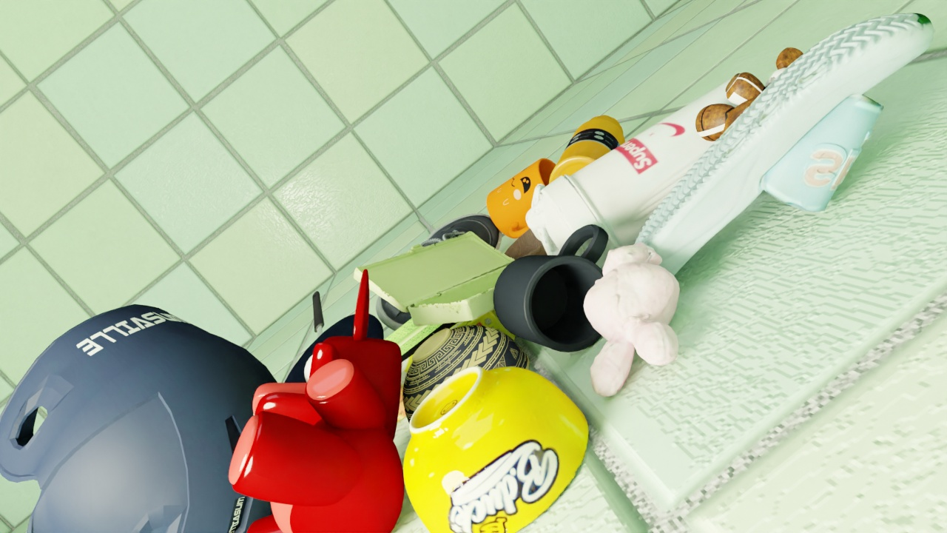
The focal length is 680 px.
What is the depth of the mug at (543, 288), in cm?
53.5
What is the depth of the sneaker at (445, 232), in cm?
89.8
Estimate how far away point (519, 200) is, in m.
0.901
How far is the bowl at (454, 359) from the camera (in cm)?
56.3
